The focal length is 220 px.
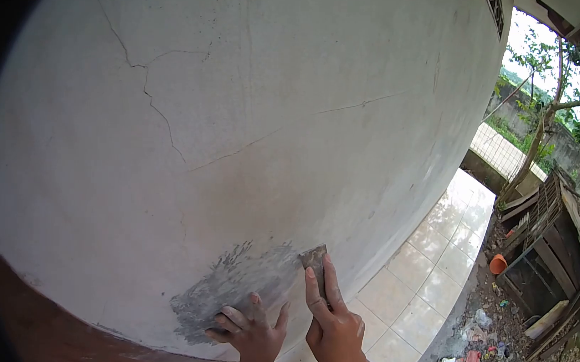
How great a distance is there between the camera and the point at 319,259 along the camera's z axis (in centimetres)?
30.2

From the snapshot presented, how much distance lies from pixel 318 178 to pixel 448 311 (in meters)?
2.02

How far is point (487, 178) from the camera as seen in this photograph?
3.29 m

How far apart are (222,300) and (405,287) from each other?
6.070 feet

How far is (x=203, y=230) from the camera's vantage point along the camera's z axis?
5.67 inches

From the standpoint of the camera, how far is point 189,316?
0.635 feet

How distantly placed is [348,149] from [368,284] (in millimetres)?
1759

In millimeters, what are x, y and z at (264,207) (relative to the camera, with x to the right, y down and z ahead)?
(-21, 22, 180)

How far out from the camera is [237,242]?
0.600 feet

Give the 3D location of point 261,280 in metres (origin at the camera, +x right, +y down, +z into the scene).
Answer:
(-0.039, 0.127, 0.261)

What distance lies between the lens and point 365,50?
0.474 feet

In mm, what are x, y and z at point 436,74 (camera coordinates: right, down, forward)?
(224, -175, 259)

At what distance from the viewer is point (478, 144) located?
3.66 metres

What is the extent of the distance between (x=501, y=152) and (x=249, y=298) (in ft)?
18.98

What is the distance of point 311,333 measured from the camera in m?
0.25

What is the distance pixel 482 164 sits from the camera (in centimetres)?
345.8
